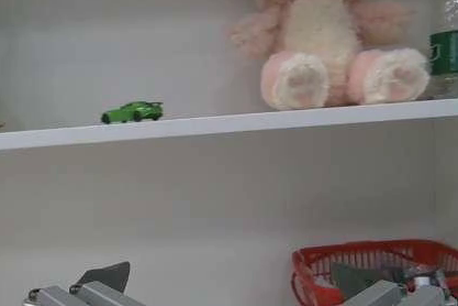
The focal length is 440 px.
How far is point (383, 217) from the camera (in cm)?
72.7
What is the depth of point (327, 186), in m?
0.721
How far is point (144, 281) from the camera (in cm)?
74.5
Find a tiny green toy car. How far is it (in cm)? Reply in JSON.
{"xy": [137, 110], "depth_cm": 51.3}
